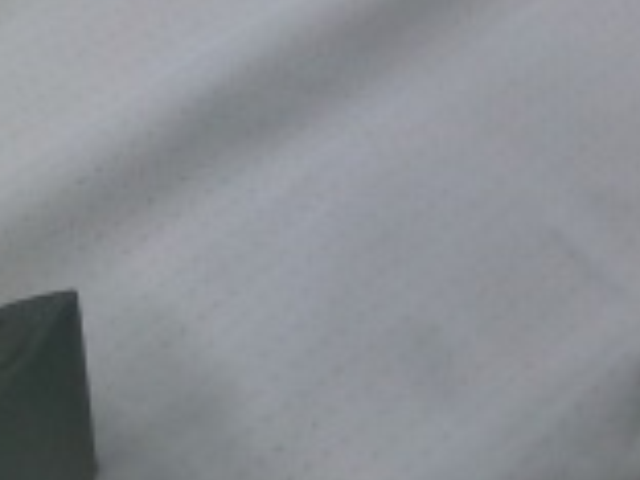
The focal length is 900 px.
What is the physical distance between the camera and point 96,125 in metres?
0.14

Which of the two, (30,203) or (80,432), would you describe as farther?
(30,203)

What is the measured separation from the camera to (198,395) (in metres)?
0.12

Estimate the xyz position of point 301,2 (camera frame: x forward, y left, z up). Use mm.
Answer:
(150, 3, 39)

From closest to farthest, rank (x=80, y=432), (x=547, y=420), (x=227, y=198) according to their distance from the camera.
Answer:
(x=80, y=432), (x=547, y=420), (x=227, y=198)

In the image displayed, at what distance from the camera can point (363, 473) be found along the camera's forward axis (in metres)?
0.12

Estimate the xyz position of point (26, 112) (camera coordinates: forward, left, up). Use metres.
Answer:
(0.146, 0.047, 0.020)

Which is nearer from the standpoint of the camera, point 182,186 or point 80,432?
point 80,432

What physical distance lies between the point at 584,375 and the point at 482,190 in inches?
1.28

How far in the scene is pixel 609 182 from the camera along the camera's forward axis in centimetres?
13.6

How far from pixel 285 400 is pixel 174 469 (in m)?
0.02

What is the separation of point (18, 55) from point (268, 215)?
5.2cm

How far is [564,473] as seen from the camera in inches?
4.59

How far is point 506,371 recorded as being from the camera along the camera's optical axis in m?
0.12

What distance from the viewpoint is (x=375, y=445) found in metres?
0.12

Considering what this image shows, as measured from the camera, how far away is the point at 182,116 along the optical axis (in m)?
0.14

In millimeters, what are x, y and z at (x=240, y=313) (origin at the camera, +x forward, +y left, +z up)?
(128, 11, -11)

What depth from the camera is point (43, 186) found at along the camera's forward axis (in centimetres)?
13.6

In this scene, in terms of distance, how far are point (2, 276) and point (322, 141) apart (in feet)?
0.17

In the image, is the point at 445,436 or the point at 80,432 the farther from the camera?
the point at 445,436

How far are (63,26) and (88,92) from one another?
0.58 inches

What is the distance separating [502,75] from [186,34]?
53mm

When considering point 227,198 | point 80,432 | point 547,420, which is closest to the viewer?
point 80,432
